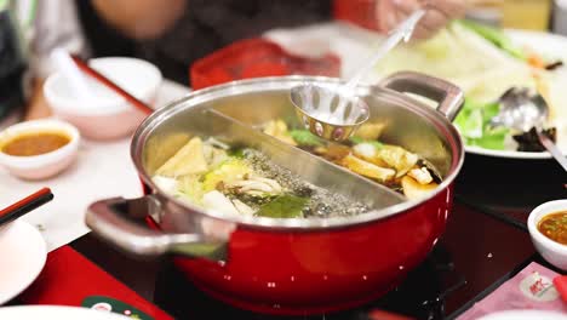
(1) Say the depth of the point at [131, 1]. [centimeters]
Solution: 151.9 cm
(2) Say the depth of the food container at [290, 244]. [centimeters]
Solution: 78.9 cm
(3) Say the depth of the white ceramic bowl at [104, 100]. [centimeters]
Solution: 114.0 cm
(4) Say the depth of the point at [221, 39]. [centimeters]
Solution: 167.2 cm
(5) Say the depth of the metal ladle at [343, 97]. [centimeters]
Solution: 99.6 cm
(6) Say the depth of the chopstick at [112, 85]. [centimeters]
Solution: 110.3 cm
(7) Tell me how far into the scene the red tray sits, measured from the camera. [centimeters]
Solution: 124.4 cm
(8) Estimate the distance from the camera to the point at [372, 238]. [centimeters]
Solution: 79.9 cm
